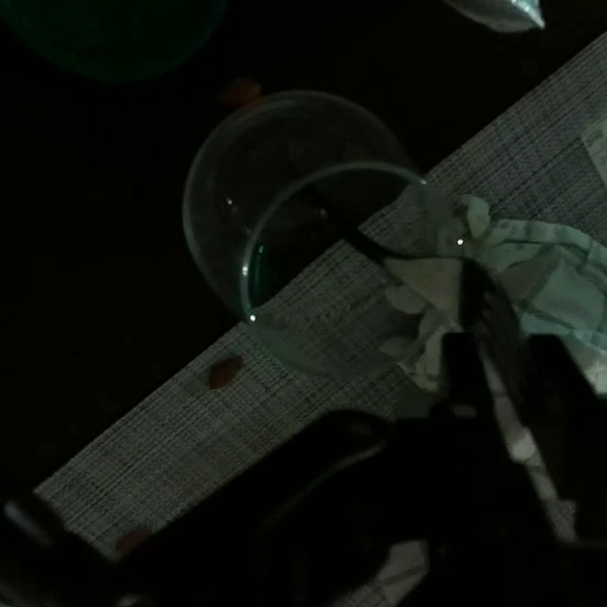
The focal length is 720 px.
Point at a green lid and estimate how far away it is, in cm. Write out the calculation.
Position in the image: (112, 10)
Edge pixels: (2, 16), (221, 16)
Size in pixels = 221 - 2 = 219 px
Real size ≈ 7.3 cm
Depth = focal length × real size / size in pixels = 720 × 7.3 / 219 = 24.0 cm
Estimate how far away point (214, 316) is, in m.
0.316
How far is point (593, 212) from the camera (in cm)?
35.9
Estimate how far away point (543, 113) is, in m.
0.329
